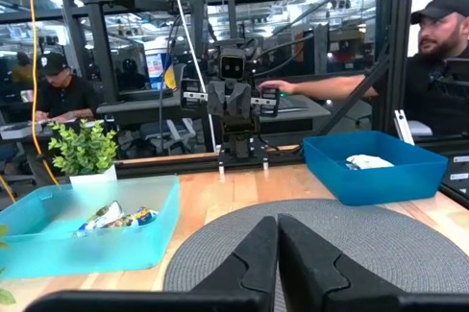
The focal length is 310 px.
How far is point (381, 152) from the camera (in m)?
0.73
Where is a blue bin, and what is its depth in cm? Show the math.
Position in the image: (407, 181)
Edges: (313, 173), (446, 160)
Apparent span = sqrt((446 - 313)^2 + (173 - 160)^2) = 134 px
Real span: about 23.9 cm
Depth = focal length * real span / apparent span = 310 * 23.9 / 134 = 55.3 cm
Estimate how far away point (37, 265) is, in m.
0.41
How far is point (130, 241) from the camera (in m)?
0.40
